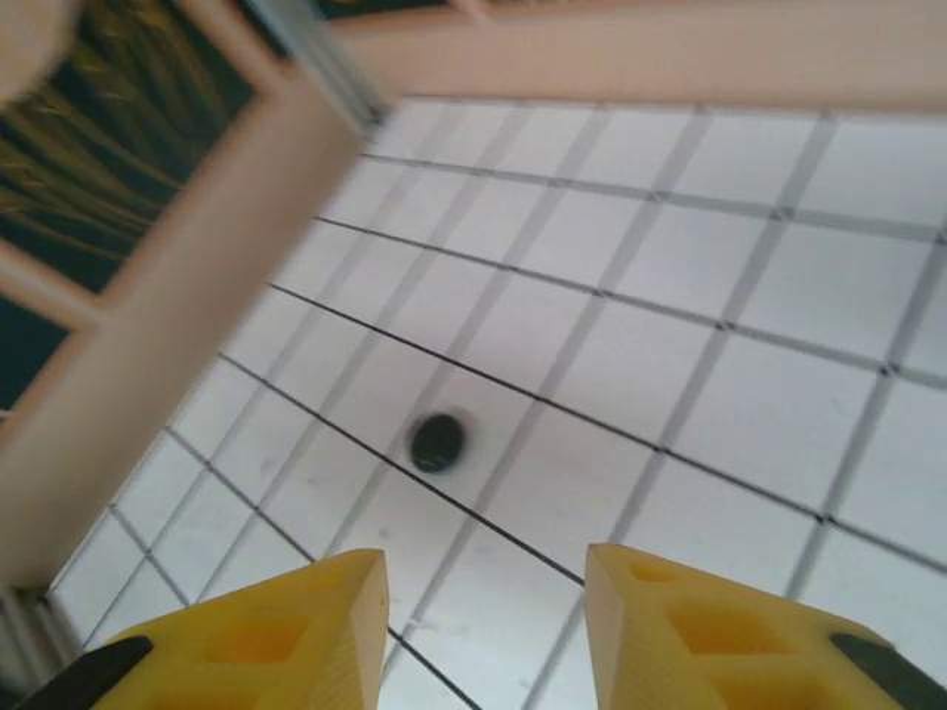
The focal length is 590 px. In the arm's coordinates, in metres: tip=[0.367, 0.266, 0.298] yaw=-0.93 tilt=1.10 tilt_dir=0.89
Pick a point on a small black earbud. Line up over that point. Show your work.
Small black earbud: pixel (438, 441)
Where the gripper would land: (727, 690)
Gap right in the picture ≈ -0.169 m
Gap up in the picture ≈ 0.176 m
Picture right, in the arm's axes = (cos(yaw), sin(yaw)) = (cos(-0.93), sin(-0.93)) = (0.598, -0.802)
Picture up, in the arm's axes = (-sin(yaw), cos(yaw)) = (0.802, 0.598)
Move = gap right * picture right + gap up * picture up = -0.169 * (0.598, -0.802) + 0.176 * (0.802, 0.598) = (0.040, 0.241) m
Target = tip + move = (0.367, 0.266) + (0.040, 0.241) = (0.407, 0.507) m
Distance to move = sqrt(0.040^2 + 0.241^2) = 0.244 m
Lined up before the move (within 0.02 m)? 0.244 >= 0.02, so no
